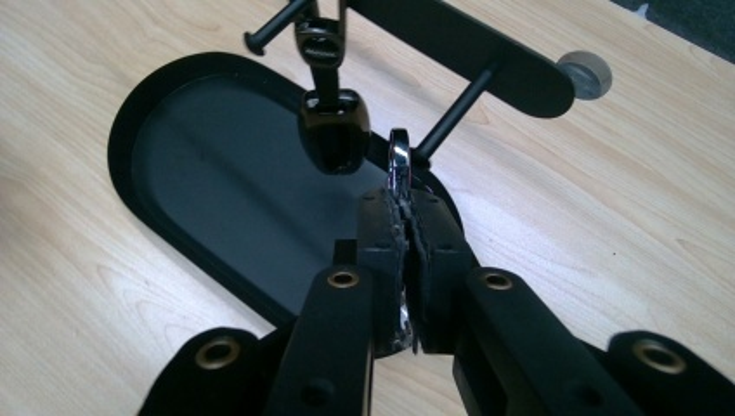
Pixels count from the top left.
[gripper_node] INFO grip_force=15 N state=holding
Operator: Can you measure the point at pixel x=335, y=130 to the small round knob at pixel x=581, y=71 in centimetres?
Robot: About 25.8 cm apart.
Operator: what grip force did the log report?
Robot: The log reported a grip force of 15 N.
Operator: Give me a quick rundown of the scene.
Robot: A black gripper is holding a shiny metal ring-like piece over a table. Below it is a black tray with rounded ends, and above that a black bar with pegs sticking out. A glossy dark object hangs near one of the pegs.
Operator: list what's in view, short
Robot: gripper, shiny metal ring-like piece, black tray, black bar with pegs, glossy dark hanging object, table
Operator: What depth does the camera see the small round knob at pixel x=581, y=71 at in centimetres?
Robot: That's 33.2 cm.
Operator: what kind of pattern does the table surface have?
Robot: light wood grain
